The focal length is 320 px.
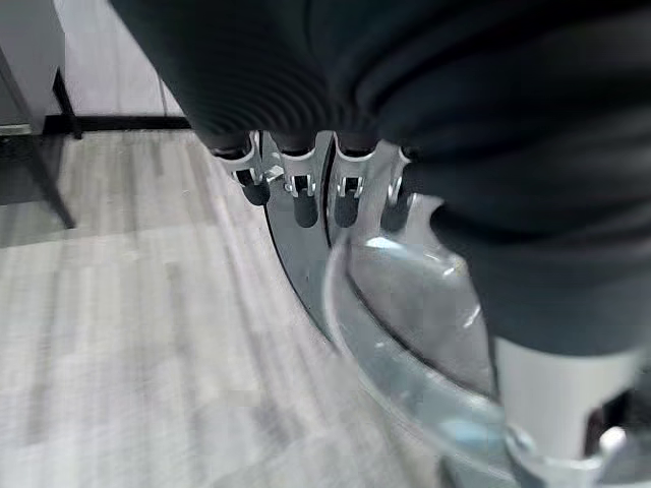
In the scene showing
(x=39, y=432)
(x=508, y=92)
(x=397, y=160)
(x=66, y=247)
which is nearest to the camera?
(x=508, y=92)

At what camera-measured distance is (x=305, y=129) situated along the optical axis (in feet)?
0.236

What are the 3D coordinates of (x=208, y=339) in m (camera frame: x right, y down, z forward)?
(-0.214, 0.131, 0.548)

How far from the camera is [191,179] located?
2.624 ft

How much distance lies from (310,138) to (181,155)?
0.855 m

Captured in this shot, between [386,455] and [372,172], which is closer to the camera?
[372,172]

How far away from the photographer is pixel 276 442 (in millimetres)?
471

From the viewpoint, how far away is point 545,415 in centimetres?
6.6

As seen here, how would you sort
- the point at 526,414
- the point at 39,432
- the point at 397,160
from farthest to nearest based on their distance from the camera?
the point at 39,432 > the point at 397,160 > the point at 526,414

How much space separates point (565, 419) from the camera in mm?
65

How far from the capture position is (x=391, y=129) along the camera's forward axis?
62mm

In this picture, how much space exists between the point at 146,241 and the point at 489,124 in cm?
72.5

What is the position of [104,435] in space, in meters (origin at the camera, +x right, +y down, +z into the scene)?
(-0.304, 0.231, 0.425)

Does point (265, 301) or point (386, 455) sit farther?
point (265, 301)

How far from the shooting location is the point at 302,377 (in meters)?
0.545

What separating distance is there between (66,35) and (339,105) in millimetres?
1035

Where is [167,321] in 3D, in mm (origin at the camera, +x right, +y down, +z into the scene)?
(-284, 102, 549)

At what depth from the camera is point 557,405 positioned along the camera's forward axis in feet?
0.210

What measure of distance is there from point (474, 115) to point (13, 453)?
23.57 inches

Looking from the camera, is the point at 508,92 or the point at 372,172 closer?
the point at 508,92

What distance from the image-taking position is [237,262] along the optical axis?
67.4 centimetres

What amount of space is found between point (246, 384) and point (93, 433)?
0.667 ft

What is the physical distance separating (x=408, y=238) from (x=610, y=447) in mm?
120
